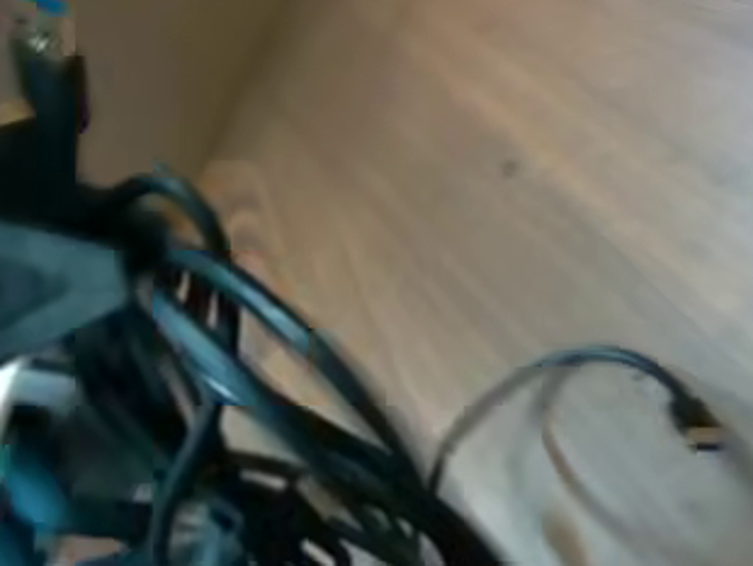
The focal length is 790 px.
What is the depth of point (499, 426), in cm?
41.1
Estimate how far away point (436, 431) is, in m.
0.450
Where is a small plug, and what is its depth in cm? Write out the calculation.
Location: (698, 426)
Endpoints: (676, 400), (718, 450)
Size in pixels = √((718 − 676)² + (450 − 400)²) = 65 px
Physical size ≈ 2.7 cm
Depth = focal length × physical size ÷ size in pixels = 790 × 2.7 ÷ 65 = 32.8 cm
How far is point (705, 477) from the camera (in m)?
0.313
